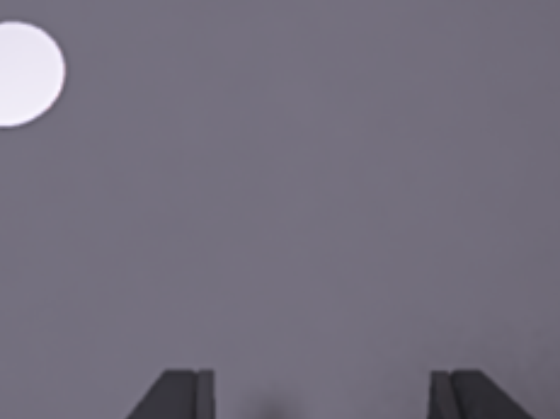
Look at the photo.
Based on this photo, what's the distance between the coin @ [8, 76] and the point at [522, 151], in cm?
10.6 cm
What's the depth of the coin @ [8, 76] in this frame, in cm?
23.7 cm
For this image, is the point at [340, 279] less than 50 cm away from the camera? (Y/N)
Y
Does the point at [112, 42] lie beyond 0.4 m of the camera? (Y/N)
N
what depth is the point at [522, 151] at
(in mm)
233 mm
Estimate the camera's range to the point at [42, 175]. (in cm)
23.3 cm
